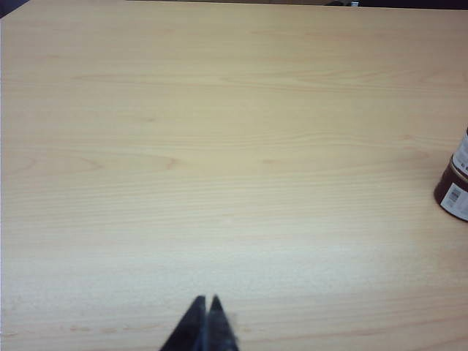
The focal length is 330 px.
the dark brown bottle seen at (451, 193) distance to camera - 274mm
